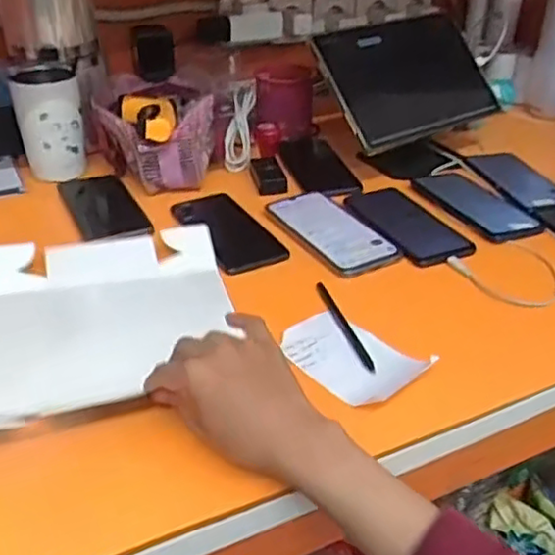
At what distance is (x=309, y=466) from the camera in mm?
400

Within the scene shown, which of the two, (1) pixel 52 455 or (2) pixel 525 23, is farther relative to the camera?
(2) pixel 525 23

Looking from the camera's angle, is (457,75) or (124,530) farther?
(457,75)

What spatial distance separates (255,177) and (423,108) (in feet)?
0.75

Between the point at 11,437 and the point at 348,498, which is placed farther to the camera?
the point at 11,437

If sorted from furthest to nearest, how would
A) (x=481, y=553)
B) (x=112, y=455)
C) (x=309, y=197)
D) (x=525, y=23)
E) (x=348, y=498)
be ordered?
(x=525, y=23)
(x=309, y=197)
(x=112, y=455)
(x=348, y=498)
(x=481, y=553)

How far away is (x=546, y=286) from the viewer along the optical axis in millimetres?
642

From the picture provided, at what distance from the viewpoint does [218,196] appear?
32.16 inches

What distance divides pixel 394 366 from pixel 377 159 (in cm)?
43.7

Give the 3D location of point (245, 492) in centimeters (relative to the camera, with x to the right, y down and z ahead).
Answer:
(-2.0, 13.3, 41.1)

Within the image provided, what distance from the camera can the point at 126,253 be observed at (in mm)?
691

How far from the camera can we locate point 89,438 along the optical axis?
457 millimetres

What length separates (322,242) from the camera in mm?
712

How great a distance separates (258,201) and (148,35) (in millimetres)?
409

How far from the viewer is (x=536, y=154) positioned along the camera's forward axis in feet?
3.29

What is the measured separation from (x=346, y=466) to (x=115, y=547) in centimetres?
14.6

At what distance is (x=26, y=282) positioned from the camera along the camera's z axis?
645 mm

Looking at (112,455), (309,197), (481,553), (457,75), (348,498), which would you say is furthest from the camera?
(457,75)

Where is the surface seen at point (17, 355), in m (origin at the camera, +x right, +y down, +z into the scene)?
(-0.215, 0.064, 0.550)

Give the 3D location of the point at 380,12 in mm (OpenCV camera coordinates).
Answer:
(176, -450, 1140)

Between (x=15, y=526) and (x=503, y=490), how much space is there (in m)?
0.81

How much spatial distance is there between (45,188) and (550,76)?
0.79 meters

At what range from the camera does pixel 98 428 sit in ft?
1.52
